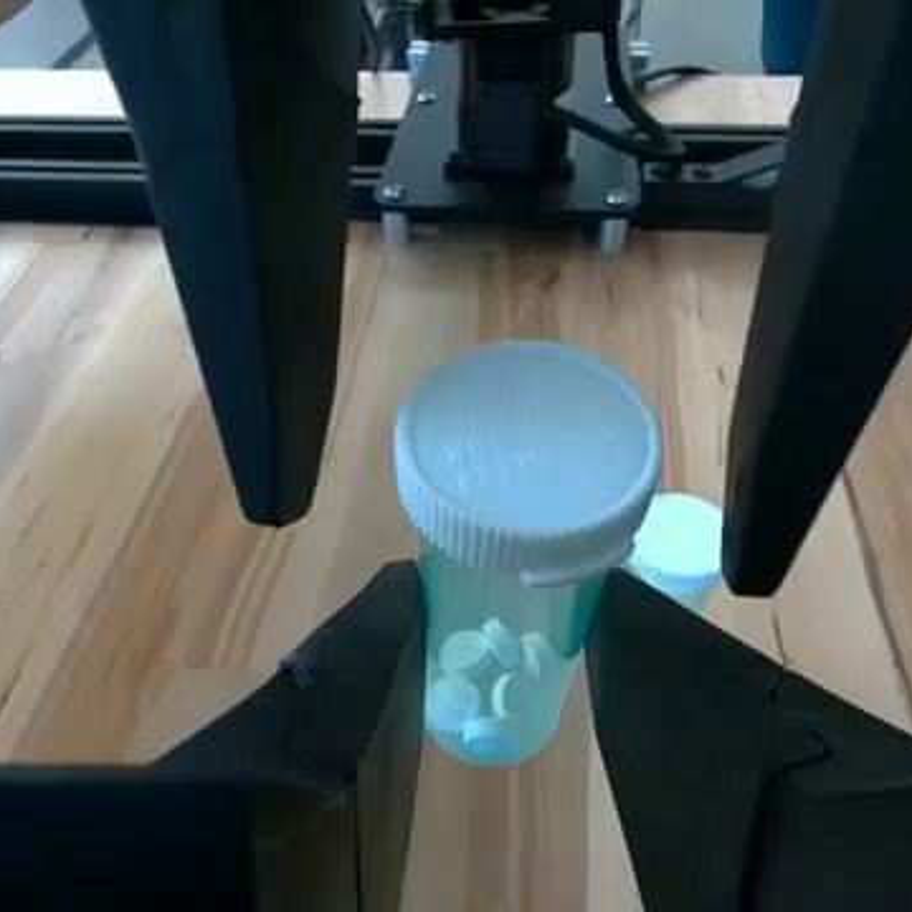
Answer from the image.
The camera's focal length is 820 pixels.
1. Could you tell me the width of the white cap at [525, 434]? Tell me briefly.
Probably around 0.025 m.
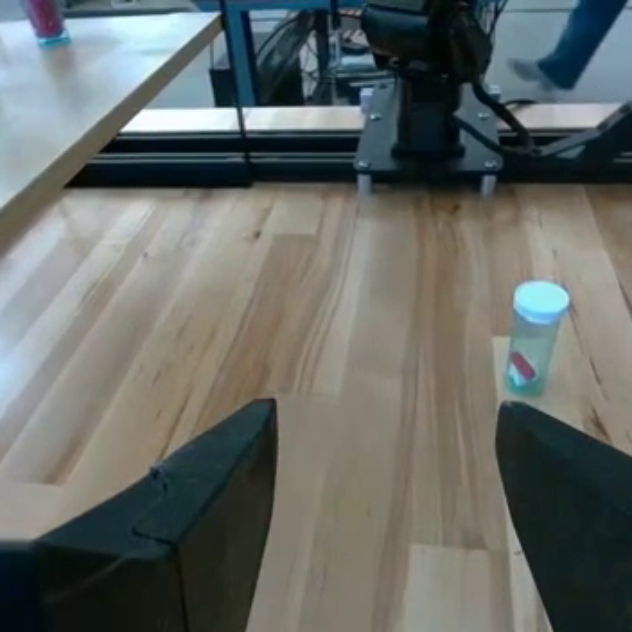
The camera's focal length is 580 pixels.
2. Could you tell me the width of the small medicine bottle at [539, 297]? Tell me briefly.
Probably around 0.022 m.
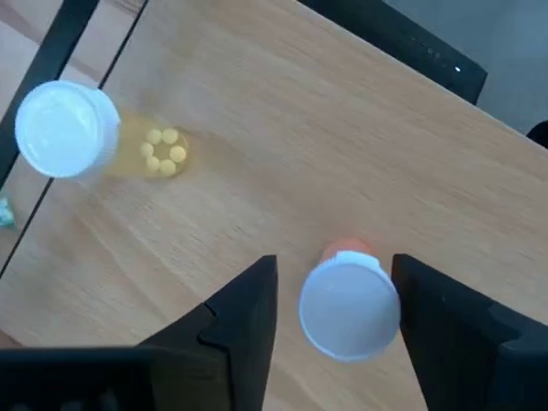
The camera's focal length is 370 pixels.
3. Could you tell me the width of the cap at [349, 298]? Tell me briefly.
Probably around 0.025 m.
